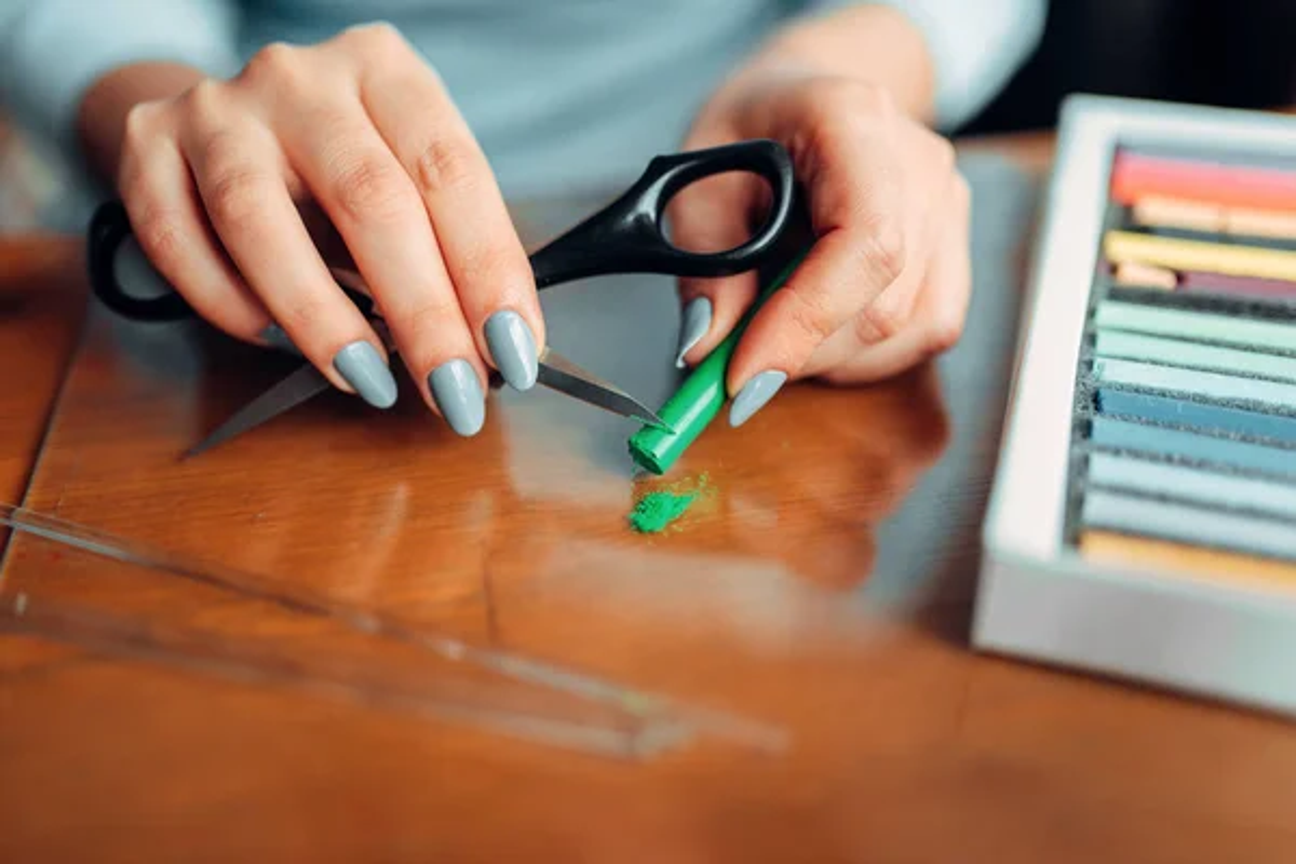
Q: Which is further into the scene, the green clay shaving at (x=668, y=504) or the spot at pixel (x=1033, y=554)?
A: green clay shaving at (x=668, y=504)
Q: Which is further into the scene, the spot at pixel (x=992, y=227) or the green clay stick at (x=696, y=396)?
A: spot at pixel (x=992, y=227)
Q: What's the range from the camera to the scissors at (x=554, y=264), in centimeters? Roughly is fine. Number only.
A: 37
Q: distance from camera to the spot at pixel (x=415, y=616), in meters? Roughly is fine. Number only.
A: 0.33
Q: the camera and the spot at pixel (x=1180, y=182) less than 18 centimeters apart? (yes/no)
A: no
